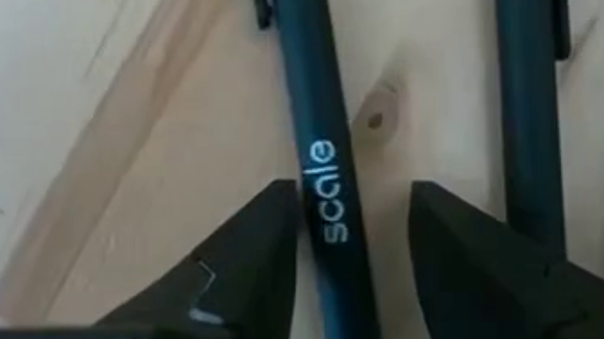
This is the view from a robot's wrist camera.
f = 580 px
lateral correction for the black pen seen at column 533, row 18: right
